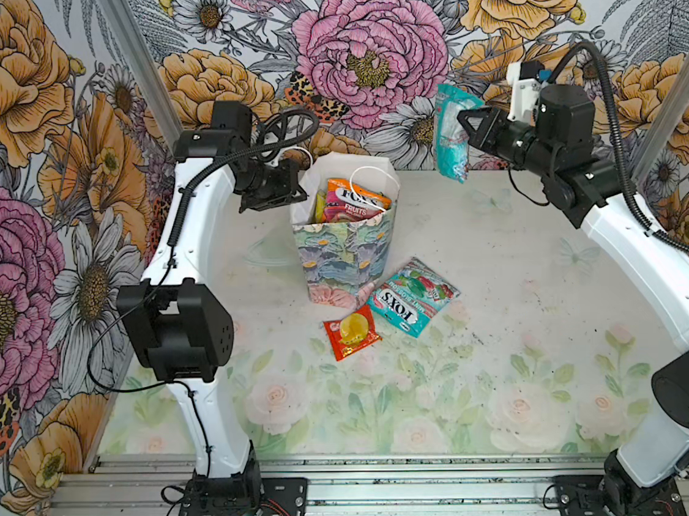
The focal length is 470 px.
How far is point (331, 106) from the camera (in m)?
1.114
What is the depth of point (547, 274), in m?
1.054
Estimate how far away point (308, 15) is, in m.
0.951
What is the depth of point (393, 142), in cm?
120.1
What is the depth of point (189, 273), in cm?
50.9
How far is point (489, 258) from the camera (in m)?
1.085
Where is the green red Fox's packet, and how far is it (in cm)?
(411, 299), 96.8 cm
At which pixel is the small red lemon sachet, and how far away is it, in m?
(348, 335), 0.939 m
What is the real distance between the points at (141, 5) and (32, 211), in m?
0.465
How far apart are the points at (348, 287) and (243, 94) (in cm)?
52.4
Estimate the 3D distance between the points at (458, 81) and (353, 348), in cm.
62.8
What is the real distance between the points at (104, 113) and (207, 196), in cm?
50.4
